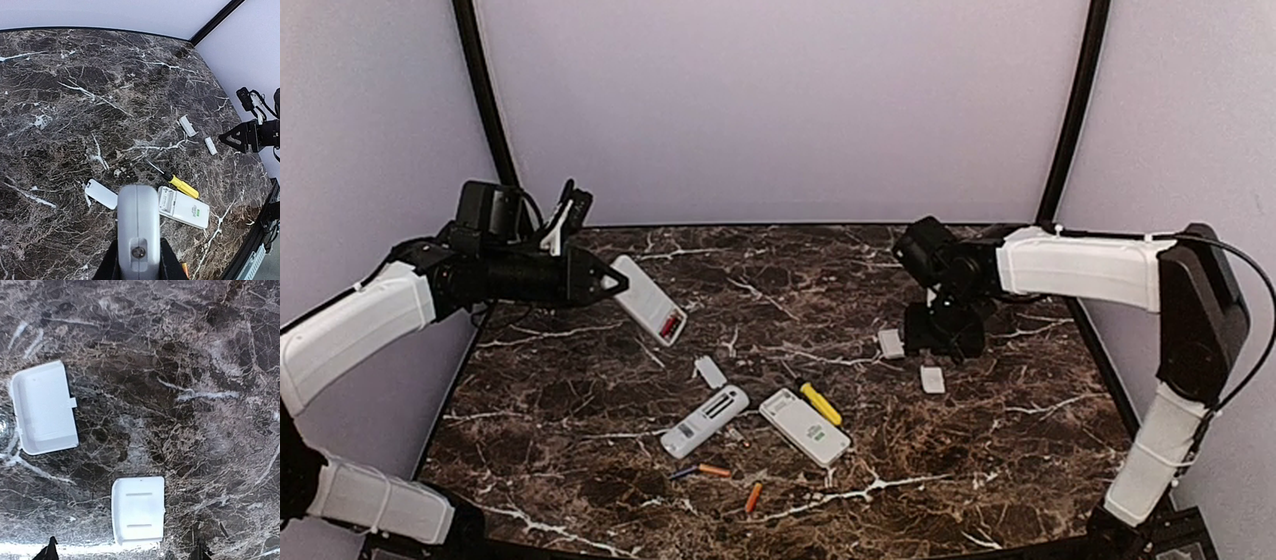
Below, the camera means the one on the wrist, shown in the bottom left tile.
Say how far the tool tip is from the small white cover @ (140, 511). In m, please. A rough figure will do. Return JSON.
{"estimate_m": 0.06}
